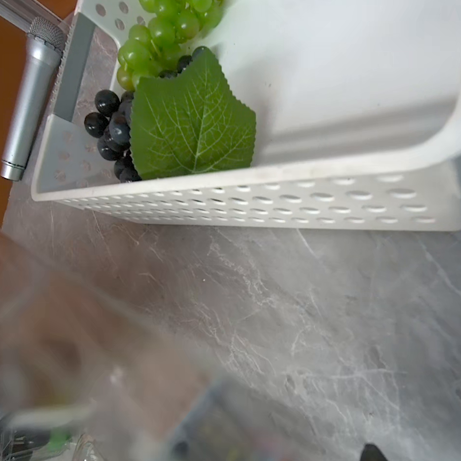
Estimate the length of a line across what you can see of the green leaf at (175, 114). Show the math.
Physical size ≈ 6.7 cm
Edge pixels: (131, 120), (247, 106)
Size in the image = √((247 − 131)² + (120 − 106)²) = 117 px
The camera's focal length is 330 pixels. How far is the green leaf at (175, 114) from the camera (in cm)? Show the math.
Depth = focal length × physical size ÷ size in the image = 330 × 6.7 ÷ 117 = 18.9 cm
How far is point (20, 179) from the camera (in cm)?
55.2
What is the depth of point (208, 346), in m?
0.23
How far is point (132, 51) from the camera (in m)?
0.25
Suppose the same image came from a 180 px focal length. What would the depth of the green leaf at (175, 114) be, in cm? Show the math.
Depth = focal length × physical size ÷ size in the image = 180 × 6.7 ÷ 117 = 10.3 cm
